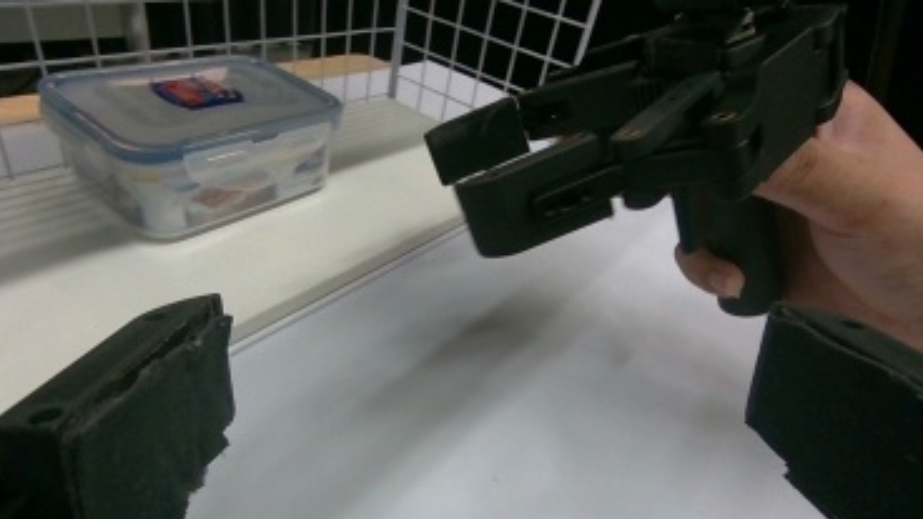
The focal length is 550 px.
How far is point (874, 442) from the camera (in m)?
0.070
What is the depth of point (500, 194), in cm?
14.7
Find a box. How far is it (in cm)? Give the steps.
Pixel: (196, 136)
Edges: (70, 160), (332, 135)
Apparent size = sqrt((332 - 70)**2 + (160 - 135)**2) = 263 px
Actual size ~ 12.4 cm
Distance from the camera = focal length * actual size / apparent size = 550 * 12.4 / 263 = 25.9 cm
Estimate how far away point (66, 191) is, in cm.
27.2
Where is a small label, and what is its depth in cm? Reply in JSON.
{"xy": [194, 94], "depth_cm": 26.9}
